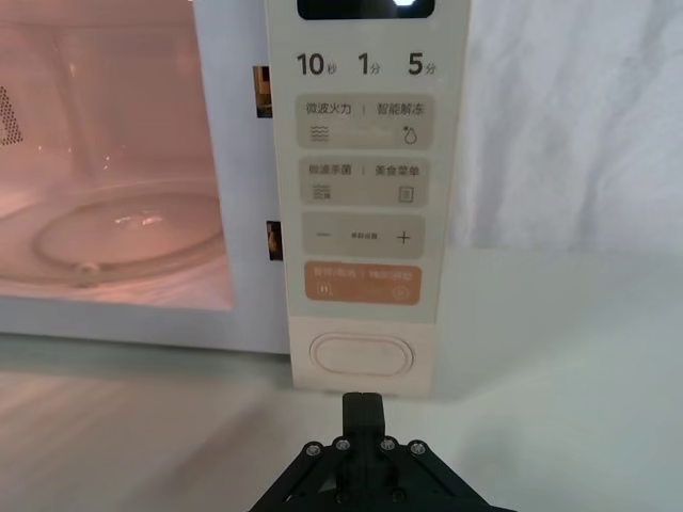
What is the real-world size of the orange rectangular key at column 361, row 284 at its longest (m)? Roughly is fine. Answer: 0.06 m
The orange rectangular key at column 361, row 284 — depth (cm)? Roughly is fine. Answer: 21 cm
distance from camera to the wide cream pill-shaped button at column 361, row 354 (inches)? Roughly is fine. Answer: 9 in
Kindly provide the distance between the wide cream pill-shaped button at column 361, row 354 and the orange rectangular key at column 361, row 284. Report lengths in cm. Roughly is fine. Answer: 5 cm
